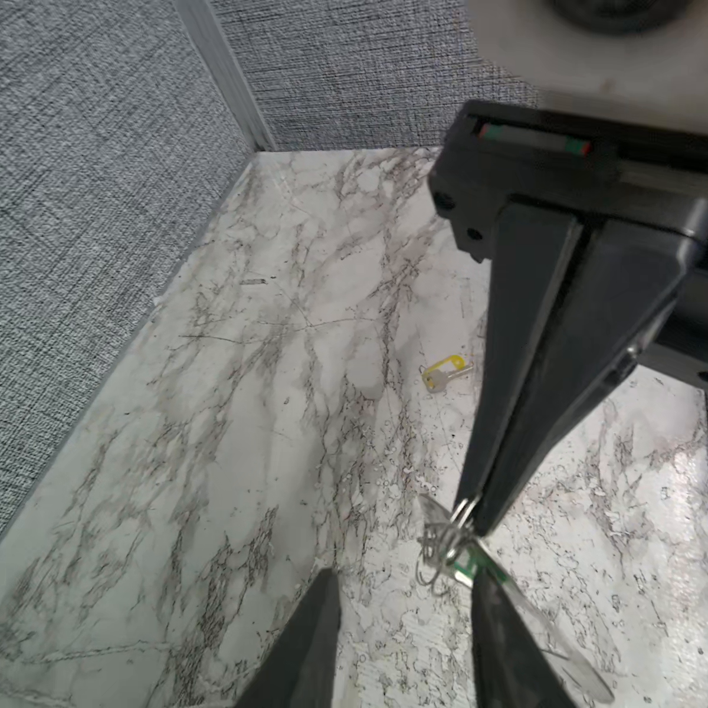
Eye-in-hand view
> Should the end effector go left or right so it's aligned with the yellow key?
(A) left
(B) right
B
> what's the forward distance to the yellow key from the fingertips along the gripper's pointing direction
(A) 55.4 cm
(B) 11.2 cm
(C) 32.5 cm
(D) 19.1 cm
C
